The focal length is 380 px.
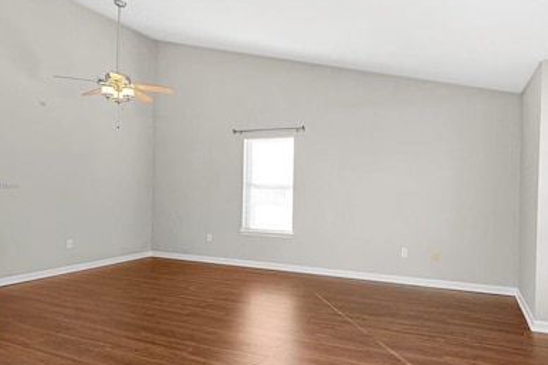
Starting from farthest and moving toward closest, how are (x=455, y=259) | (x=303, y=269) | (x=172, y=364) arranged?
(x=303, y=269), (x=455, y=259), (x=172, y=364)

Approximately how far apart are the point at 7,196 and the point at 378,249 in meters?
4.44

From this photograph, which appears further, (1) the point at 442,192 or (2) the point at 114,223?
(2) the point at 114,223

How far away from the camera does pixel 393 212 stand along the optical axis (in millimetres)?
4721

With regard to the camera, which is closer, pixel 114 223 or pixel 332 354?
pixel 332 354

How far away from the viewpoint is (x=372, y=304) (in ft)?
12.4

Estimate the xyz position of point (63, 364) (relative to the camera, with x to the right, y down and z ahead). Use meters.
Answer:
(-1.33, 1.18, 2.63)

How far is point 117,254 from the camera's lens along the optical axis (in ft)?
20.4

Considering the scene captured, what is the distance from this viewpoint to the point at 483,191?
4.20 m

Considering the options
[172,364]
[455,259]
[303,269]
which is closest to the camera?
[172,364]

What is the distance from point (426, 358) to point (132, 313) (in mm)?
2634

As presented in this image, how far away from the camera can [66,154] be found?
5457 millimetres

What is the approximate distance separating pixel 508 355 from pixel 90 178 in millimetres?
5518

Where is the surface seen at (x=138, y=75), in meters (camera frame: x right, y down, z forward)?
(-2.07, -1.68, 6.44)

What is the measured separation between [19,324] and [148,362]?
1.50 meters

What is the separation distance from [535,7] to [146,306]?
4.04 meters

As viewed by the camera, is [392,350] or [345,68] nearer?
[392,350]

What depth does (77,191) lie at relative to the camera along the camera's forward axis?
18.4ft

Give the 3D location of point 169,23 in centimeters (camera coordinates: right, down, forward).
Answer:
(-128, -203, 516)

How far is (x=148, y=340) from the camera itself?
3007mm

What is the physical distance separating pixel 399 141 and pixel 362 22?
202 cm

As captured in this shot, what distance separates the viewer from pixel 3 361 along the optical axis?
8.87 ft

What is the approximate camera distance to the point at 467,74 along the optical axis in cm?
376
